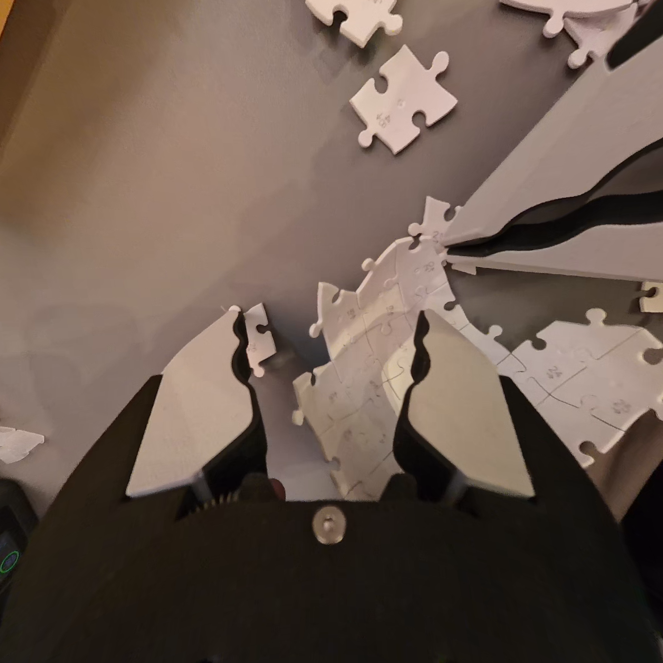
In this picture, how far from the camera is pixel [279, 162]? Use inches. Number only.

4.6

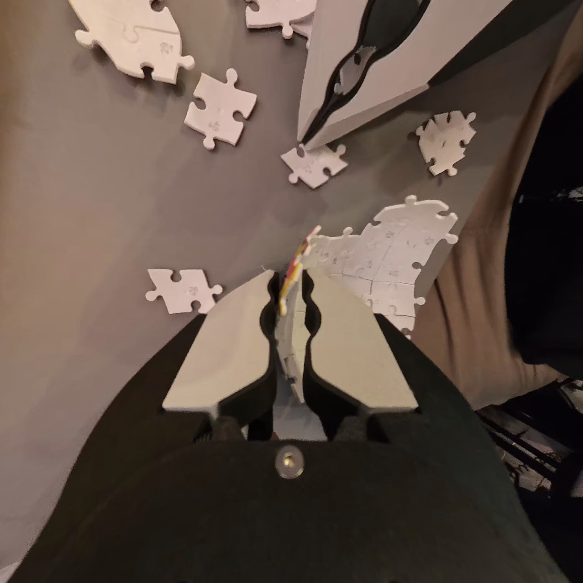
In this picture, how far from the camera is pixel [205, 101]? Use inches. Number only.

4.9

